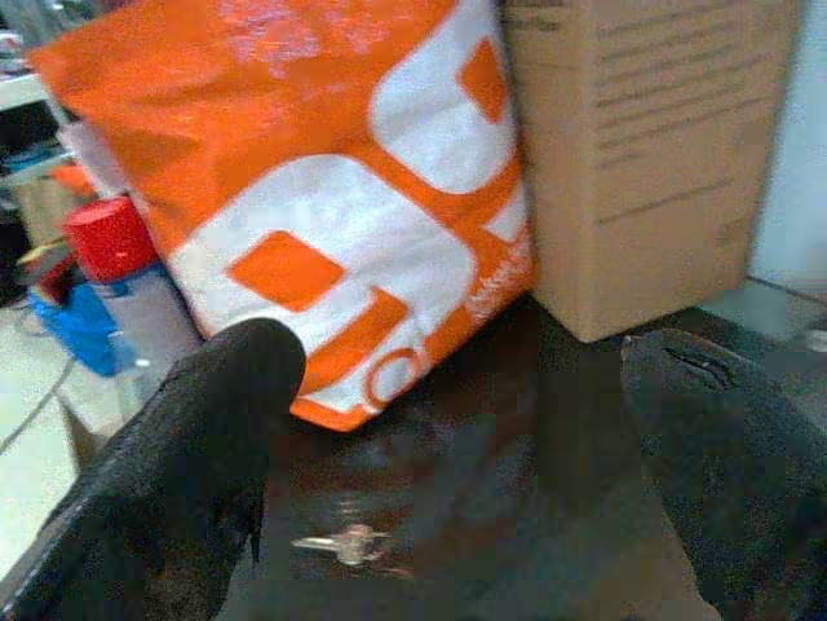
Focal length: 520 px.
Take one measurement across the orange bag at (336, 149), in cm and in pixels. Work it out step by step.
Physical size ≈ 29.8 cm
Edges: (165, 258), (501, 46)
Size in the image = √((501 - 165)² + (258 - 46)²) = 397 px
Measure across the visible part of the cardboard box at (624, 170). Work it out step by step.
Physical size ≈ 19.6 cm
Edges: (526, 170), (764, 170)
Size in the image = 764 - 526 = 238 px
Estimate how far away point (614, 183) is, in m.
0.40
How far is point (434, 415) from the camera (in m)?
0.45
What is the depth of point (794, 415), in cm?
6.8
